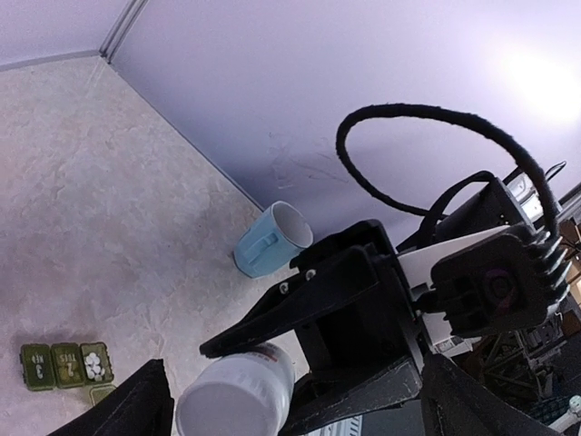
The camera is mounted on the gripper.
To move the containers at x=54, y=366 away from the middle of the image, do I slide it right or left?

Left

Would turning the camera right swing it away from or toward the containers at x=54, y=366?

Away from

